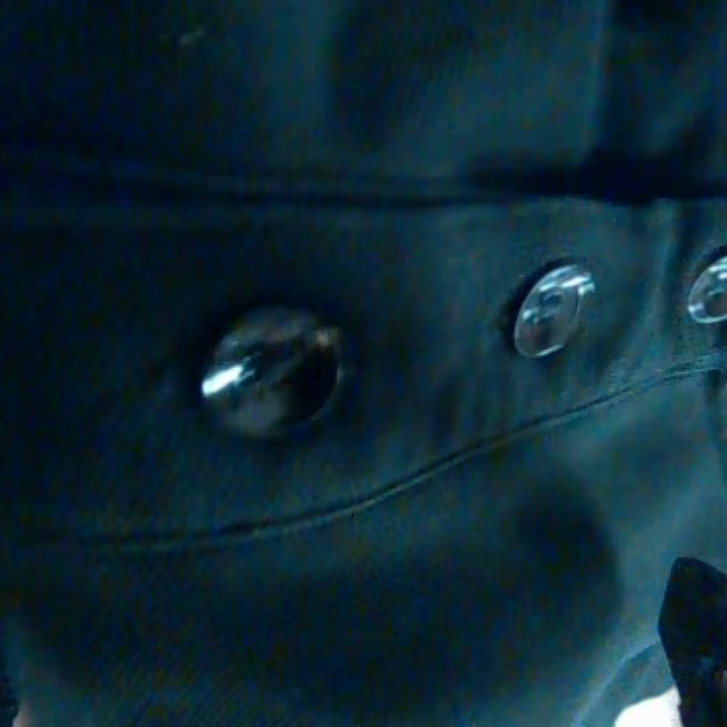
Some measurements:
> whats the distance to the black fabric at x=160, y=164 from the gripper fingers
Roughly 6.7 centimeters.
